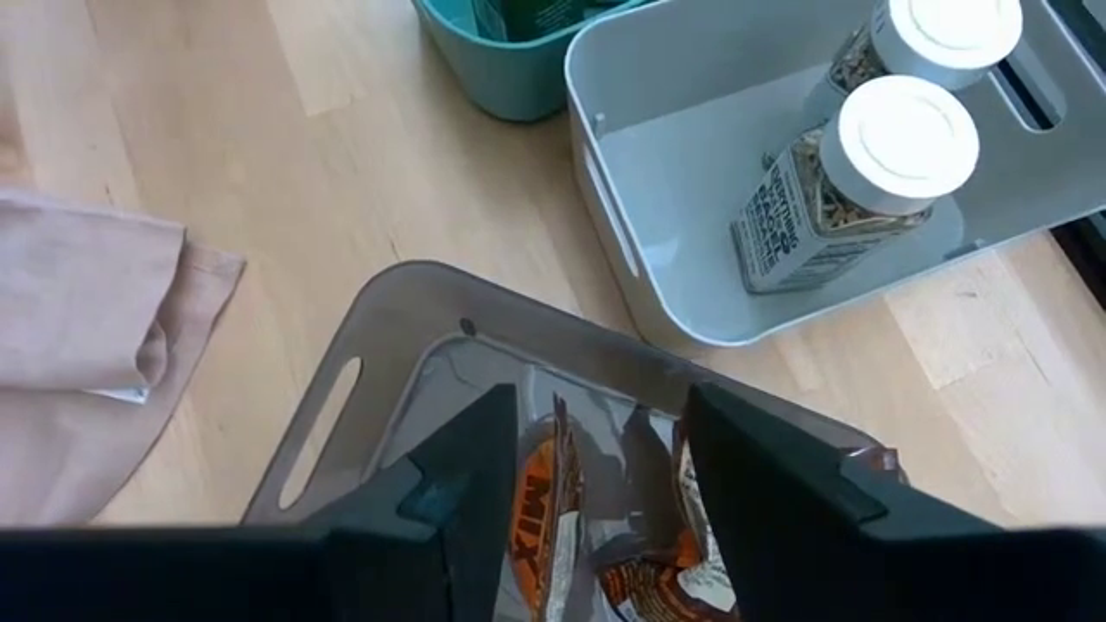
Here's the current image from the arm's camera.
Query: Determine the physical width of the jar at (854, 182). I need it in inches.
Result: 2.0 inches
